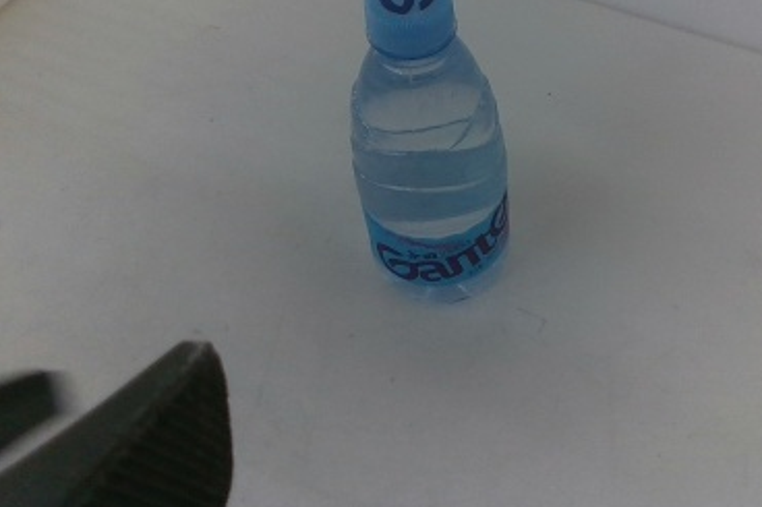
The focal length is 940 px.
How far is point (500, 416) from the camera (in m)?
0.412
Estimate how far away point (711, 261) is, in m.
0.459
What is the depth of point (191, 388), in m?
0.104
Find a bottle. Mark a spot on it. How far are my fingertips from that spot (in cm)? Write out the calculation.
Where the fingertips would meet: pixel (513, 413), depth: about 11.9 cm
Bottle: pixel (427, 133), depth: about 35.7 cm
Forward = object depth - fingertip depth = 35.7 - 11.9 = 23.8 cm
Right of the fingertips: about -1.9 cm
Down from the fingertips: about -4.3 cm
Distance = sqrt(forward^2 + right^2 + down^2) = sqrt(23.8^2 + (-1.9)^2 + (-4.3)^2) = 24.3 cm
